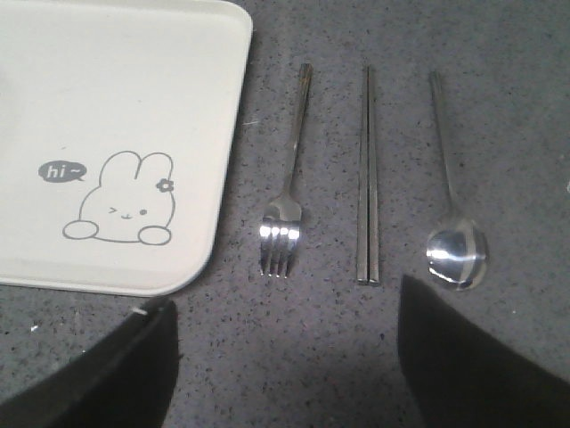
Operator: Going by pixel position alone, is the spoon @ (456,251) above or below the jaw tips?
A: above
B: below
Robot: A
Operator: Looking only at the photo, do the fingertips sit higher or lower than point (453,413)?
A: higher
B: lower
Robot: A
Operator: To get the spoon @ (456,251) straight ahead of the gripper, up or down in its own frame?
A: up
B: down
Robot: B
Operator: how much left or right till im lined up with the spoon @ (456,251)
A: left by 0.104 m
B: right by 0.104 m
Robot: B
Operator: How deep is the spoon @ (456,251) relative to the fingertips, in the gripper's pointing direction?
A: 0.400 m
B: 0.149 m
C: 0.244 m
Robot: B
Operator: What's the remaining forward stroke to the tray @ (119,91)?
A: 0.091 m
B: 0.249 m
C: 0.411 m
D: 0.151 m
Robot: B
